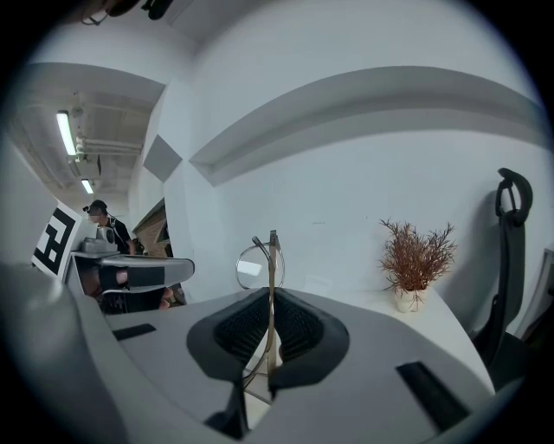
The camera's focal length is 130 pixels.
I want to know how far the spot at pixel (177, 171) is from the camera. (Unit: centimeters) About 63.3 cm from the camera.
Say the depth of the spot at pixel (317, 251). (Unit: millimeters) Around 491 mm.
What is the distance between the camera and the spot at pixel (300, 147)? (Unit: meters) 0.478 m from the camera.
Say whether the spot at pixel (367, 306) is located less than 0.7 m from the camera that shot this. Yep.
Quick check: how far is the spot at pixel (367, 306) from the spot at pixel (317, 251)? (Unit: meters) Somewhere around 0.267 m.
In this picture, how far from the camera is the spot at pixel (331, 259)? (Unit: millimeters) That's 468 mm.
